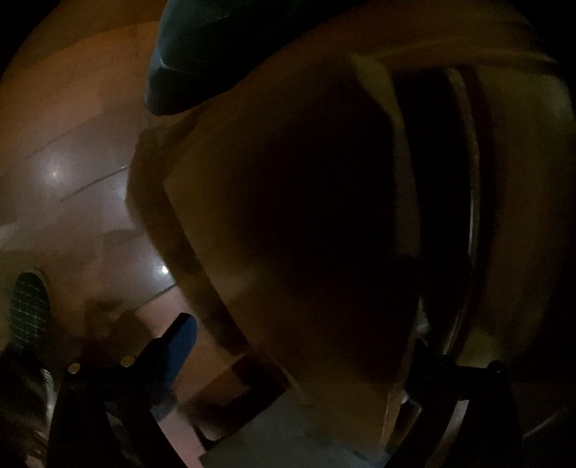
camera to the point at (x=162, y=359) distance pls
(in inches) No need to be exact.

3 in

